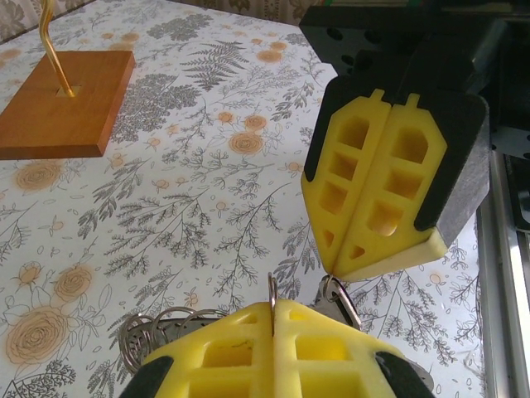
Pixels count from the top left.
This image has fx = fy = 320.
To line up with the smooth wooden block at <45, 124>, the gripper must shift left.
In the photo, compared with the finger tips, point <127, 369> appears lower.
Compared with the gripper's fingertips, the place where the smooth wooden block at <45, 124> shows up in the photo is higher.
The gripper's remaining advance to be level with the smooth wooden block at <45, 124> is 28.7 centimetres.
